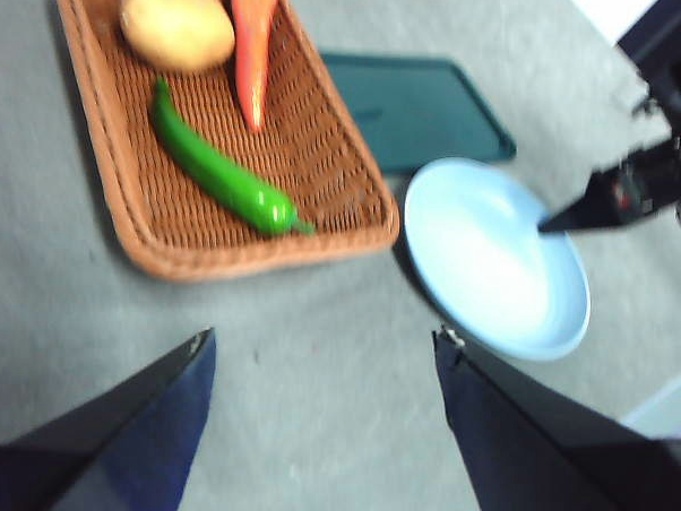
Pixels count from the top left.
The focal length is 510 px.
With the wicker basket near <252, 256> and the potato compared, the object at the smaller distance from the fingertips is the wicker basket.
Comparing the green pepper and the carrot, the object at the smaller distance from the gripper's fingertips is the green pepper.
